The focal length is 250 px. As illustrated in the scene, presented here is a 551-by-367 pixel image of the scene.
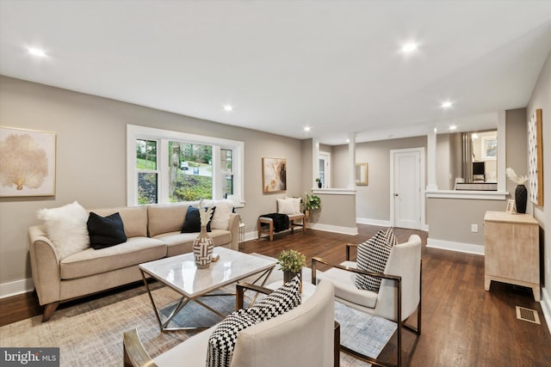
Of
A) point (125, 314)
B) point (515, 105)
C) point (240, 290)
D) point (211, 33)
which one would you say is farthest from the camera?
point (515, 105)

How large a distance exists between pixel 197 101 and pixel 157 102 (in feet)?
1.92

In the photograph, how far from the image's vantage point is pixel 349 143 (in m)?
5.99

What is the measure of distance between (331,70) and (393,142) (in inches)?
197

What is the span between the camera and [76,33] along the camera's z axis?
1937mm

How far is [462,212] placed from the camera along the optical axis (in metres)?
4.45

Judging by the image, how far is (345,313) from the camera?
239 cm

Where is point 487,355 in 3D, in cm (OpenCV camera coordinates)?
(152, 124, 180)

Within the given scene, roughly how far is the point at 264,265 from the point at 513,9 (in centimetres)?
266

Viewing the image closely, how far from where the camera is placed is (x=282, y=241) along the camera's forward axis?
524cm

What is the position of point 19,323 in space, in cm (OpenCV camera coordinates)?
(-223, 122, 218)

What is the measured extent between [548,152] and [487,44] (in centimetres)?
113

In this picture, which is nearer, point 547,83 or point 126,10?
point 126,10

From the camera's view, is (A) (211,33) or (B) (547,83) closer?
(A) (211,33)

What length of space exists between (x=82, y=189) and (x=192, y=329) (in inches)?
95.6

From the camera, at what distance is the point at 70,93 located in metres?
3.13

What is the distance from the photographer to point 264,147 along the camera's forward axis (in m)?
5.84

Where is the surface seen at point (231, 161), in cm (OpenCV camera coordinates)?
(-95, -48, 534)

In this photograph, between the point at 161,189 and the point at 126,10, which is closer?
the point at 126,10

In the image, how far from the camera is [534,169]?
116 inches

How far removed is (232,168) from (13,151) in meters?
3.25

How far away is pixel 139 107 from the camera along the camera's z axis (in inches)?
149

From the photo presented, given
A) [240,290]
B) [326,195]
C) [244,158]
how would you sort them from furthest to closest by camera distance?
[326,195] → [244,158] → [240,290]
